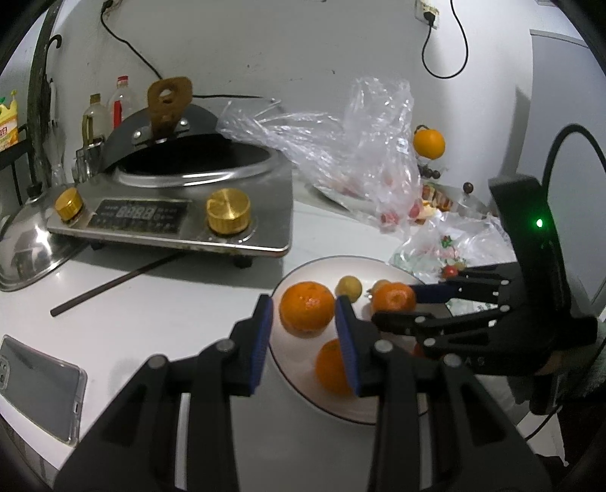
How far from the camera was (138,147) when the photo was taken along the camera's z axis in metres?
0.266

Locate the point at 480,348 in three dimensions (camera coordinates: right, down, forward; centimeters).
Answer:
(9.6, 5.6, 8.7)

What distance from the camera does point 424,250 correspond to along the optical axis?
12.21 inches

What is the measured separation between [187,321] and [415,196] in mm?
427

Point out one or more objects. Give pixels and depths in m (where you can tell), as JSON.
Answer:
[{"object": "plate", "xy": [288, 363], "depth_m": 0.147}, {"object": "phone", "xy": [38, 382]}]

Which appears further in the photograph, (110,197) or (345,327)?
(110,197)

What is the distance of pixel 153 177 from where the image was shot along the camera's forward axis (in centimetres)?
22.9

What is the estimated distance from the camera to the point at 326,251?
1.024ft

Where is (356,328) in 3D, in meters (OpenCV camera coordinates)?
(0.022, 0.034, 0.089)

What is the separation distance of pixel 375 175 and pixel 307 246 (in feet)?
0.571

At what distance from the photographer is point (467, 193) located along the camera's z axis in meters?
0.446

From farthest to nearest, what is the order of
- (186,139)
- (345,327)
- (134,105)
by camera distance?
1. (134,105)
2. (186,139)
3. (345,327)

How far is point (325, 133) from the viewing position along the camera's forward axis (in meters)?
0.412

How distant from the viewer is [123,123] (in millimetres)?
279

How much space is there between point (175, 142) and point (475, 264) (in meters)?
0.530

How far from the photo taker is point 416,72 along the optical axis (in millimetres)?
498

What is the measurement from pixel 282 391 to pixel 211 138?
14.47 inches

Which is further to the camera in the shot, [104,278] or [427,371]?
[104,278]
